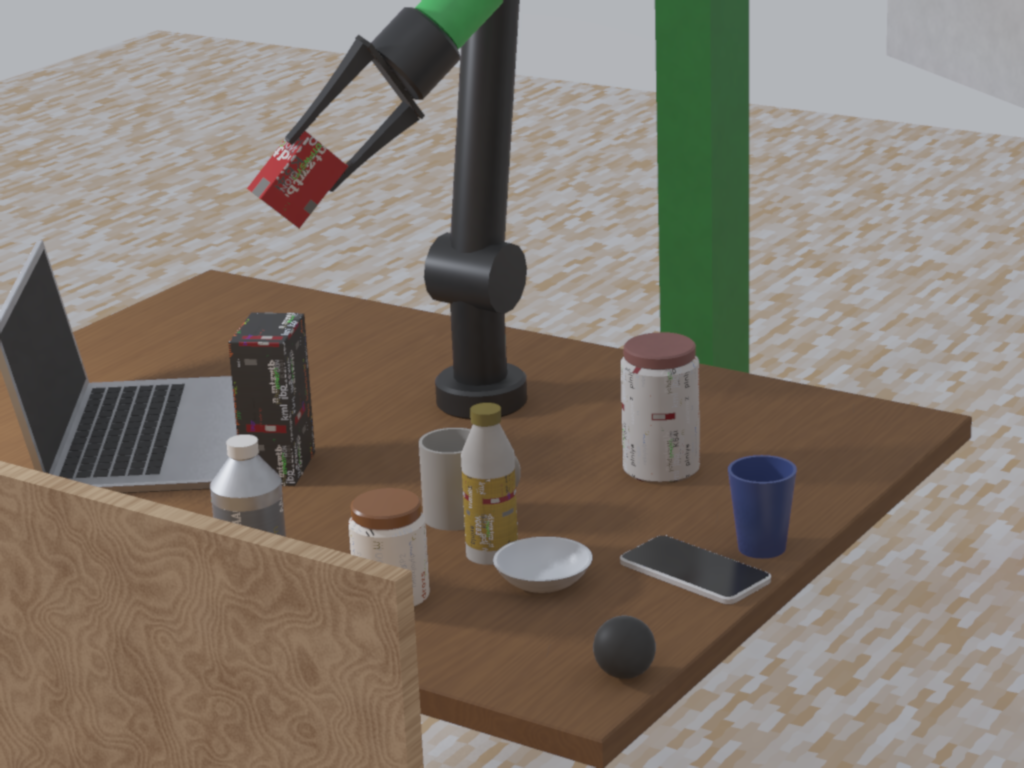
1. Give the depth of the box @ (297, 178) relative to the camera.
~2.30 m
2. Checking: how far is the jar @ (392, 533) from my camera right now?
~2.16 m
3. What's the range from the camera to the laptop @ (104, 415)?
~2.65 m
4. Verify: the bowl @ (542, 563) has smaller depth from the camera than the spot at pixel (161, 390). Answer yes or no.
yes
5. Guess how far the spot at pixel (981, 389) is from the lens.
~4.92 m
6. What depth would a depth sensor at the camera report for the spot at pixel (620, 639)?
~2.03 m
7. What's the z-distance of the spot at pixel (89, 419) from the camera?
~2.65 m
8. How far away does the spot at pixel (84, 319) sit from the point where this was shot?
~5.55 m
